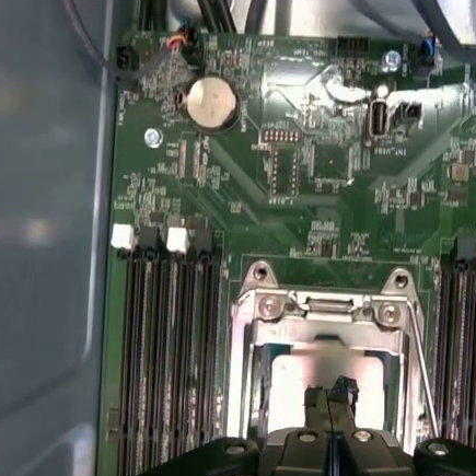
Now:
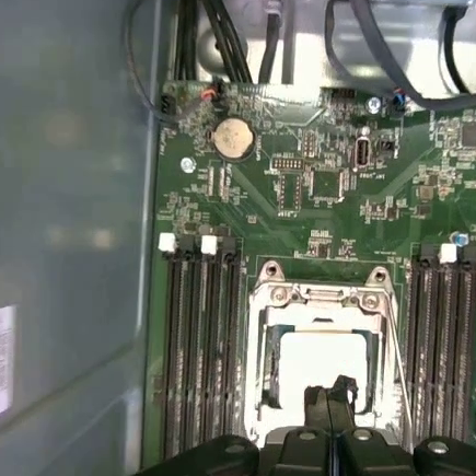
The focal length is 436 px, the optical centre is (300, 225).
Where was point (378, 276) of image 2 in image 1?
[398, 280]
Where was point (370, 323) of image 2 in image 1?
[388, 342]
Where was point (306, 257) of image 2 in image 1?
[306, 257]
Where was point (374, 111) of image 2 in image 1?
[393, 68]
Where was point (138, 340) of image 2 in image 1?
[88, 364]
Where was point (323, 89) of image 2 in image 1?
[327, 40]
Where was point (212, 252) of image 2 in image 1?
[182, 249]
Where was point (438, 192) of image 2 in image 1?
[475, 172]
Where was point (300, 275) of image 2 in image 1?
[297, 279]
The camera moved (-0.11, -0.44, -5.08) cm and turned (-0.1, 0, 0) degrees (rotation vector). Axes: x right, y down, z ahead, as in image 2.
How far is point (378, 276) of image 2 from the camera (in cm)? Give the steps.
Same point in image 1: (398, 280)
Lens distortion: small
Without the rotation = (398, 280) rotated by (0.1, 0, 0) degrees = (398, 279)
Parallax in x = 398 - 378 = 20 px
Pixels from centre = 398 - 300 = 98 px
Depth = (focal length * move right - pixels from centre * move ahead) / parallax = (436 * (-0.11) - 98 * (-5.08)) / 20 = (-47.96 - (-497.84)) / 20 = 449.88 / 20 = 22.5 cm
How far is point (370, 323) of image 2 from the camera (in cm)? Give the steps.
Same point in image 1: (388, 342)
Lens distortion: small
Without the rotation = (388, 342) rotated by (0.1, 0, 0) degrees = (388, 341)
Parallax in x = 388 - 370 = 18 px
Pixels from centre = 388 - 300 = 88 px
Depth = (focal length * move right - pixels from centre * move ahead) / parallax = (436 * (-0.11) - 88 * (-5.08)) / 18 = (-47.96 - (-447.04)) / 18 = 399.08 / 18 = 22.2 cm
